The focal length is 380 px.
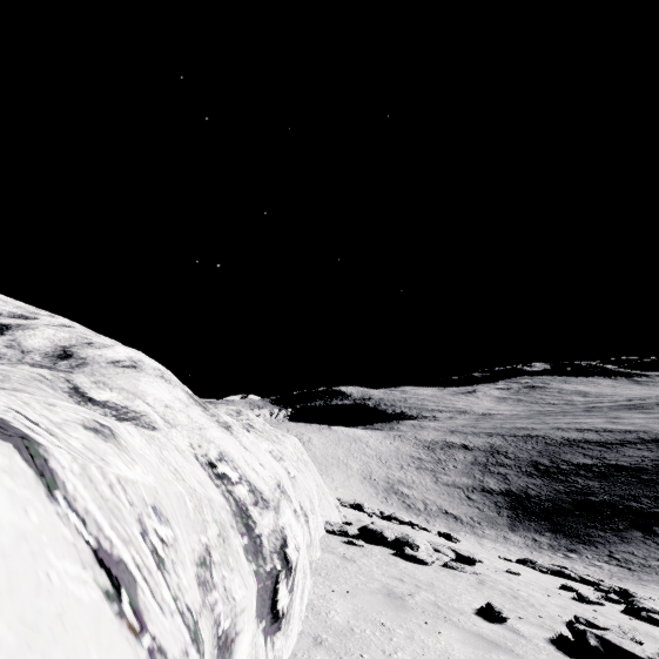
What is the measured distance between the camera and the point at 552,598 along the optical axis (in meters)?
10.1

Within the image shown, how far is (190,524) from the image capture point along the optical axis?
277 centimetres

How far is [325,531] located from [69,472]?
11.5m

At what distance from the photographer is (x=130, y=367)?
4.97 m

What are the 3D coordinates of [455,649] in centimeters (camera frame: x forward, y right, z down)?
(526, 172, 437)

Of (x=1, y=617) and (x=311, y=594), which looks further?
(x=311, y=594)

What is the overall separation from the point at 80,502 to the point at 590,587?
20.2 meters

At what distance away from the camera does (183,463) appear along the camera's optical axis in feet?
11.1

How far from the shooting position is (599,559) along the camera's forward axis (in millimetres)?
43357

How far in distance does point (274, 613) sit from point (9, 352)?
387 centimetres

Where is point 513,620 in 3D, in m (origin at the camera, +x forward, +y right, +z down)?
(7.17, 3.46, 5.45)

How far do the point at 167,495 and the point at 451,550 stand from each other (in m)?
13.2

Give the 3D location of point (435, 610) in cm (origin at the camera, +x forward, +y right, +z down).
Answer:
(672, 186, 492)

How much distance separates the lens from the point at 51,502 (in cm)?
153

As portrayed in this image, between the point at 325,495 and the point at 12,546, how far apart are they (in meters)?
14.9

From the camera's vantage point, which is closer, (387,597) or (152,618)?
(152,618)

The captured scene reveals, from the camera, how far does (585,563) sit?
42.5 meters

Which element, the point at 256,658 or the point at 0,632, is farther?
the point at 256,658

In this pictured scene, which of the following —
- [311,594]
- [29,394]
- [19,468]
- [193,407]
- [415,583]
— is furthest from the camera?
[415,583]

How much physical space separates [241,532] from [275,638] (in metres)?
1.08

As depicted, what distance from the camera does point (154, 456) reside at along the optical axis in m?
2.98

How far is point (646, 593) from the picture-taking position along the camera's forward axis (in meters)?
29.3

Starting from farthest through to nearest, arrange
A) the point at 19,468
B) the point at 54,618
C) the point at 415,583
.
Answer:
the point at 415,583 → the point at 19,468 → the point at 54,618
